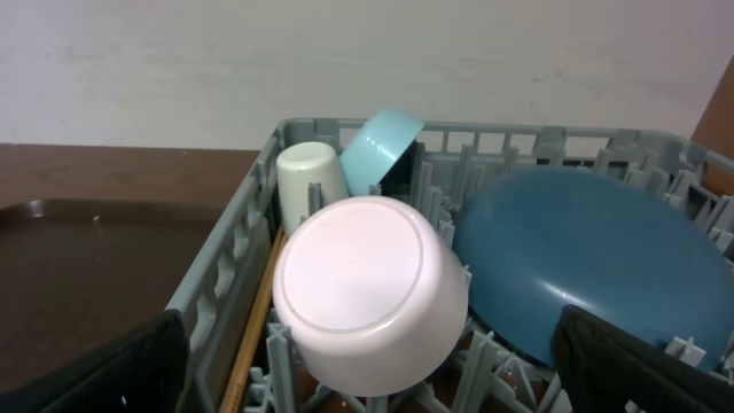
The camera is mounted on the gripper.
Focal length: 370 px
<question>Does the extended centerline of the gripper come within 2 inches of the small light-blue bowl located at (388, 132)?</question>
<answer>Yes</answer>
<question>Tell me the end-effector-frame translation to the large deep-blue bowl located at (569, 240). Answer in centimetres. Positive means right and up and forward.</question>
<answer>(+14.4, -6.0, +15.7)</answer>
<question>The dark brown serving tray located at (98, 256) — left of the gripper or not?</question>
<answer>Yes</answer>
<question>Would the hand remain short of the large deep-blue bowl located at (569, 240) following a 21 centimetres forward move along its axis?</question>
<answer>No</answer>
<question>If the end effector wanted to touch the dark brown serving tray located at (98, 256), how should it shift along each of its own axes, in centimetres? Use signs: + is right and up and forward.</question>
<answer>(-26.8, -13.0, +24.2)</answer>
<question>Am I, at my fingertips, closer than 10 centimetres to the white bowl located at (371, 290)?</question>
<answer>Yes</answer>
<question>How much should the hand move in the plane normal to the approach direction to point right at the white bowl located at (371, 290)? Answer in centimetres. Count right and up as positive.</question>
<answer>(+0.3, -4.2)</answer>
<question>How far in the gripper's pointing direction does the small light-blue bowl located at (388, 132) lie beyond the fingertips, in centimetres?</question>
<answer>30.8</answer>
